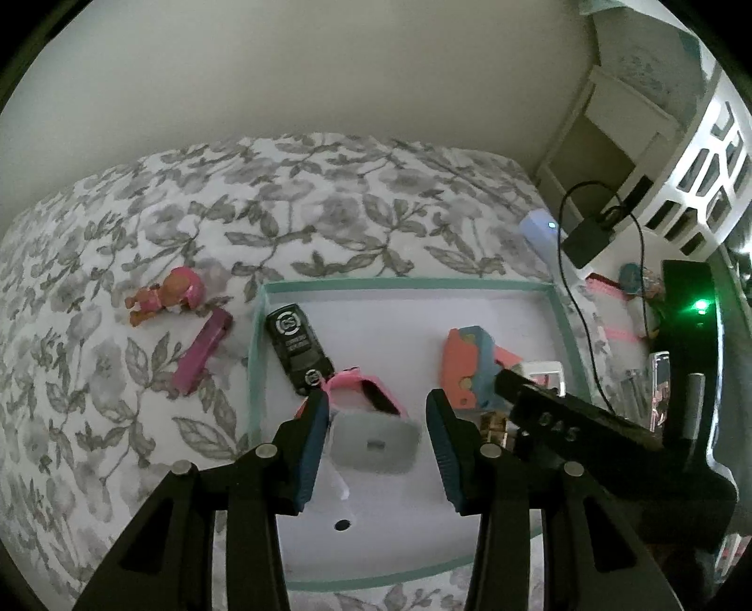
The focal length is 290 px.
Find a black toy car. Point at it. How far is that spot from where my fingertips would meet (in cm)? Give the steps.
Where the fingertips would meet: pixel (374, 398), depth ≈ 13.1 cm
Black toy car: pixel (296, 344), depth ≈ 19.5 cm
Forward = object depth - fingertip depth = 19.5 - 13.1 = 6.4 cm
Right of the fingertips ≈ -5.4 cm
Down from the fingertips ≈ -2.0 cm
Total distance = √(forward² + right² + down²) = √(6.4² + (-5.4)² + (-2.0)²) = 8.6 cm
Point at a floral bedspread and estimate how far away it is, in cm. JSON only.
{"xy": [400, 200], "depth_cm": 30.4}
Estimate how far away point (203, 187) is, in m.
0.29
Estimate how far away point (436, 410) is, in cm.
10.4
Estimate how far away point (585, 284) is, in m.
0.32
